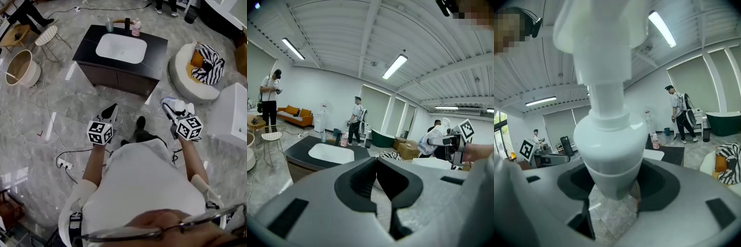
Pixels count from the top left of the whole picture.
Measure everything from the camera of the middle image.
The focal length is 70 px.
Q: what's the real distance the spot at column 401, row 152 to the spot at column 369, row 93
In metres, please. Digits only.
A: 2.93
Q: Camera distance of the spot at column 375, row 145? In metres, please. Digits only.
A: 3.01
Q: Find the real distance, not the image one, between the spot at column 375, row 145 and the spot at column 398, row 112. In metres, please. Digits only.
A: 2.19
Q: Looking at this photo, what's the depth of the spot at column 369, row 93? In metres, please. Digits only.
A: 3.29
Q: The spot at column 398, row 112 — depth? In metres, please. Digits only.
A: 3.74
